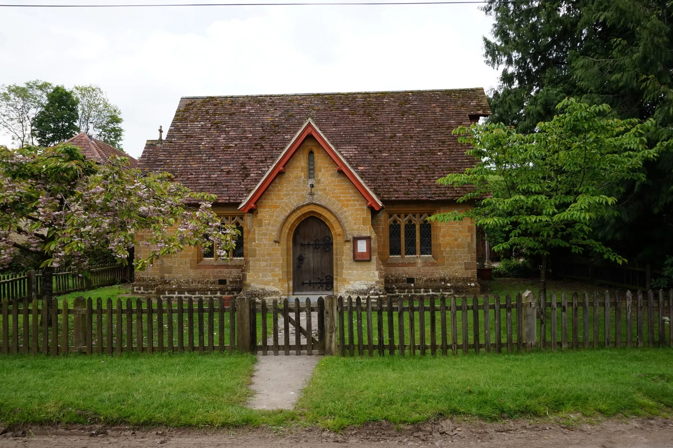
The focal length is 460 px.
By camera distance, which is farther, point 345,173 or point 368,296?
point 345,173

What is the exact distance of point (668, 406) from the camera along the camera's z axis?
20.2ft

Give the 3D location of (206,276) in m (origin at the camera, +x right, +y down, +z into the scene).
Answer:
(-4.83, 1.95, 17.22)

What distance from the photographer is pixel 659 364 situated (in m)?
7.60

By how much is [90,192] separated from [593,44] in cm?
1822

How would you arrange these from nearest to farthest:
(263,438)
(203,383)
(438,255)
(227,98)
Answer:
(263,438) < (203,383) < (438,255) < (227,98)

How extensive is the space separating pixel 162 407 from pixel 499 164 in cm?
789

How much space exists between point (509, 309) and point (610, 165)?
3.77 meters

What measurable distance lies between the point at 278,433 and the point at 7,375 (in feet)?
15.4

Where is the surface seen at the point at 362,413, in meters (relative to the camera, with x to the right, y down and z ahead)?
(0.33, 2.37, 5.80)

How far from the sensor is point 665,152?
13431mm

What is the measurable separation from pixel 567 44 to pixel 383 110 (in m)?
9.54

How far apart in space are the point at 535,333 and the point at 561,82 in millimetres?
16016

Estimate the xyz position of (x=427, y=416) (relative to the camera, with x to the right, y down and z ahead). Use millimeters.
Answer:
(1130, 2389, 5732)

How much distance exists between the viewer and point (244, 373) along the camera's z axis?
737 centimetres

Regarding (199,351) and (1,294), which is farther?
(1,294)

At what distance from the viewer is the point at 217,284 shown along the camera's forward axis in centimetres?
1717

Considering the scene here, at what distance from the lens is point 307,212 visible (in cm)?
1517

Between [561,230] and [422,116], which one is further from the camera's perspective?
[422,116]

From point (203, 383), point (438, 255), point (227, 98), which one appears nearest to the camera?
point (203, 383)

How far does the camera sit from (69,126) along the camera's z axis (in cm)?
4703

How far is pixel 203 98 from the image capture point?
69.1 ft

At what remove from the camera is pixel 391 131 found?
743 inches
